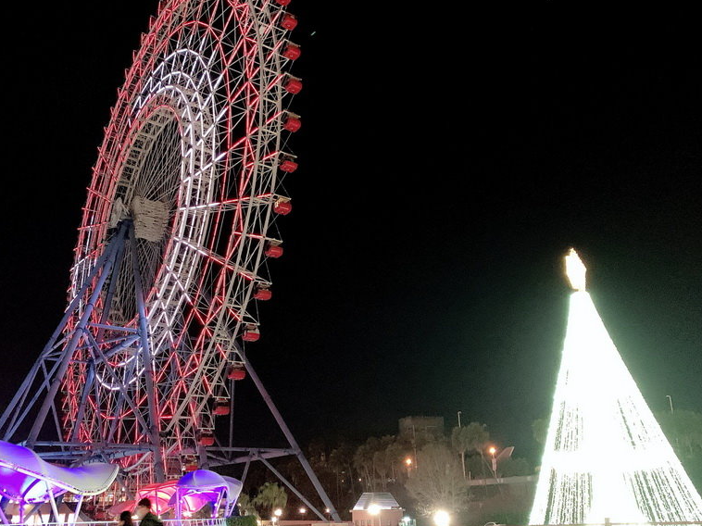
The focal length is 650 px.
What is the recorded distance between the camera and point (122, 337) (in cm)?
2481

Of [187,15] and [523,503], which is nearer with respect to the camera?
[187,15]

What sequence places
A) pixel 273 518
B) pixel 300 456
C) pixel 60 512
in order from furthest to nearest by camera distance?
pixel 273 518
pixel 300 456
pixel 60 512

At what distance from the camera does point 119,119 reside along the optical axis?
90.4ft

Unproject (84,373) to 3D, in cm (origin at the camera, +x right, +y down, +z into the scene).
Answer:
(-1109, 461, 2665)

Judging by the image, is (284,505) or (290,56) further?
(284,505)

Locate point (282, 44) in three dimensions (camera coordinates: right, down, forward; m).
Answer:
(-2.40, -7.55, 22.70)

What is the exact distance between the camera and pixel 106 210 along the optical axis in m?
26.7

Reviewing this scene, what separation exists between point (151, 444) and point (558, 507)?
1279 cm

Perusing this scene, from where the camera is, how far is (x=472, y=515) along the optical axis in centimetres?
5241

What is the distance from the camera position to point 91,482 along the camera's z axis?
54.9 ft

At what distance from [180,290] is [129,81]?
10.3 m

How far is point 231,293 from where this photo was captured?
22.4m

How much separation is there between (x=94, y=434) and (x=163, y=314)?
8.39 meters

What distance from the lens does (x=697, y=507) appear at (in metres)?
13.1

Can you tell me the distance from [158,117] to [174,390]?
35.7 ft

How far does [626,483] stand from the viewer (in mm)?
12618

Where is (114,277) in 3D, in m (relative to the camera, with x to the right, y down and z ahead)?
(-8.86, 0.54, 24.06)

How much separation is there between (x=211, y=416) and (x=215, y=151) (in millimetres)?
9527

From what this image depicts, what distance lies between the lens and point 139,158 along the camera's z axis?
2619 cm

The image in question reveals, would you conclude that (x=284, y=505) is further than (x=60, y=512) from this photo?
Yes

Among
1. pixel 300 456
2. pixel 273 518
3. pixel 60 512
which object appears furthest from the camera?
pixel 273 518

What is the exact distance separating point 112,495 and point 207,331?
1451 centimetres
